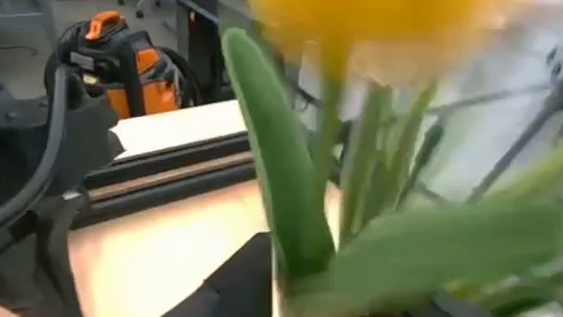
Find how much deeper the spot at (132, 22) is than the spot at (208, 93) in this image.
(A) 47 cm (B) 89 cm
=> B
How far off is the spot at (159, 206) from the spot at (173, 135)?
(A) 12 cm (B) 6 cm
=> A
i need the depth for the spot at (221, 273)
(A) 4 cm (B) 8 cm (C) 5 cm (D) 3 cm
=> B
